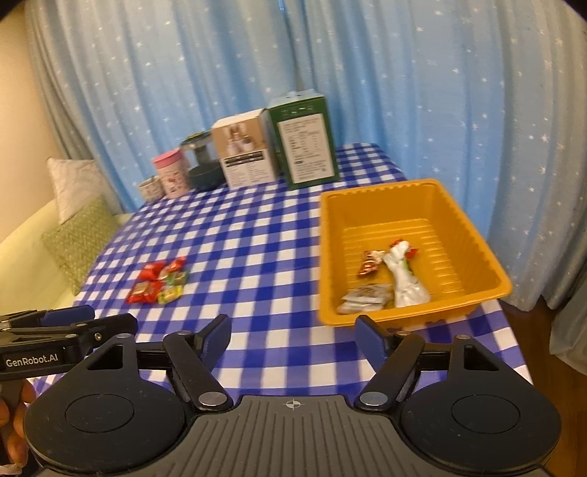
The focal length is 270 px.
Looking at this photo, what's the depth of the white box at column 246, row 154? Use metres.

0.663 metres

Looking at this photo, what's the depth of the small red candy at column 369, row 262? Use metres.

0.374 metres

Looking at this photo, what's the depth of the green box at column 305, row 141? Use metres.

0.560 metres

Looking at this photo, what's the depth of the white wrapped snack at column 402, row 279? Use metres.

0.323 metres

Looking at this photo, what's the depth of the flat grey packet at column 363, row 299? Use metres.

0.283 metres

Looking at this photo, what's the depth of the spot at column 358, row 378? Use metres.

0.267 metres

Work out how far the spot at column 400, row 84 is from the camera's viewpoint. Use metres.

0.675 metres

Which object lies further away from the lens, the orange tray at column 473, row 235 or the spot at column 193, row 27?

the spot at column 193, row 27

